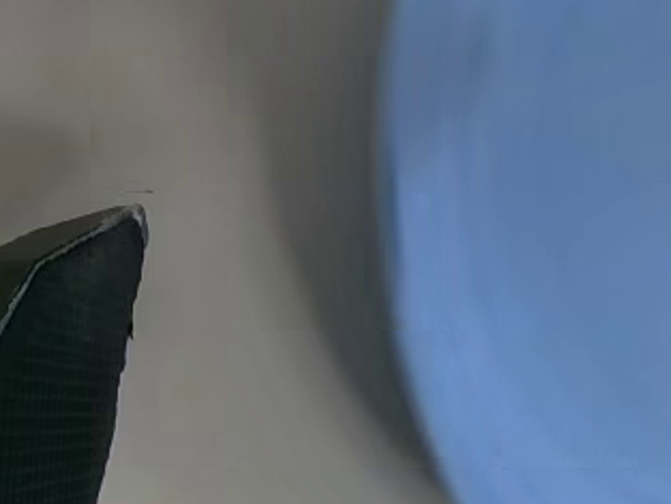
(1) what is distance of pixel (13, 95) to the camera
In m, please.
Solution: 0.107 m
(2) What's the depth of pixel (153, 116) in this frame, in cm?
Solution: 11.4 cm
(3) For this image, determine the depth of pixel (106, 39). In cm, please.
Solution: 11.0 cm
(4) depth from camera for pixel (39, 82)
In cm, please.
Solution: 10.8 cm
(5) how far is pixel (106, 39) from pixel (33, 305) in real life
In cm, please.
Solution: 4.8 cm
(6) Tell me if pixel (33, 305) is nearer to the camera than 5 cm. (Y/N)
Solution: N
